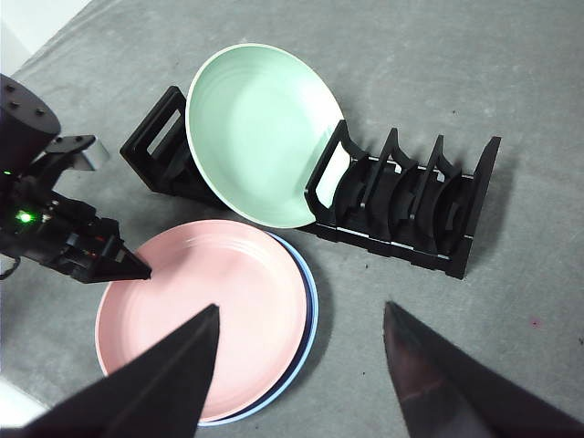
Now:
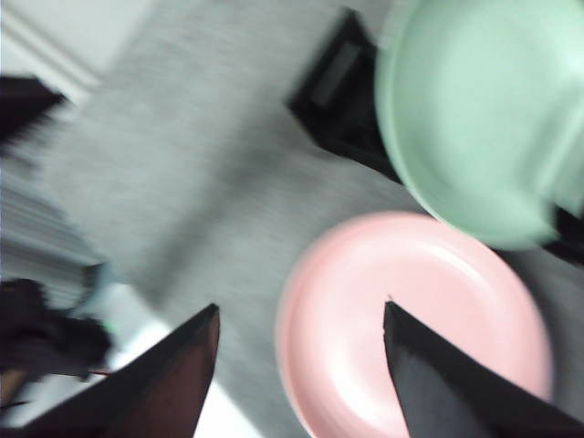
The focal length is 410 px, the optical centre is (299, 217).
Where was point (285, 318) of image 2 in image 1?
[119, 325]
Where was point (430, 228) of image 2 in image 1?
[239, 235]
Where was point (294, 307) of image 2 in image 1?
[128, 316]
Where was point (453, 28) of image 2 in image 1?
[238, 94]
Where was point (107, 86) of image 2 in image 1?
out of view
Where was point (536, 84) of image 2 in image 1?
[298, 134]
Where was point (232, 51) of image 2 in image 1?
[72, 123]
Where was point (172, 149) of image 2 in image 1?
hidden
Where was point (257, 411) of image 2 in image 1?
hidden
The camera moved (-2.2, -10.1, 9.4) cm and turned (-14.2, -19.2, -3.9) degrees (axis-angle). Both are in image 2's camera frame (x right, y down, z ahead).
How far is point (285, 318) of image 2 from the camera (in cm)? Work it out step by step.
Match in image 1: (119, 325)
Lens distortion: small
With the camera's turn undone = (119, 325) rotated by (14.2, 19.2, 3.9) degrees = (267, 209)
Parallax in y = 209 - 318 = -109 px
Pixels from centre = 209 - 217 = -8 px
Depth = (focal length * move down - pixels from centre * move ahead) / parallax = (410 * (-10.1) - (-8) * 9.4) / (-109) = (-4141 - (-75.2)) / (-109) = -4065.8 / (-109) = 37.3 cm
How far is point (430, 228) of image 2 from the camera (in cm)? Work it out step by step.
Match in image 1: (239, 235)
Lens distortion: small
With the camera's turn undone = (239, 235) rotated by (14.2, 19.2, 3.9) degrees = (381, 132)
Parallax in y = 132 - 228 = -96 px
Pixels from centre = 132 - 217 = -85 px
Depth = (focal length * move down - pixels from centre * move ahead) / parallax = (410 * (-10.1) - (-85) * 9.4) / (-96) = (-4141 - (-799)) / (-96) = -3342 / (-96) = 34.8 cm
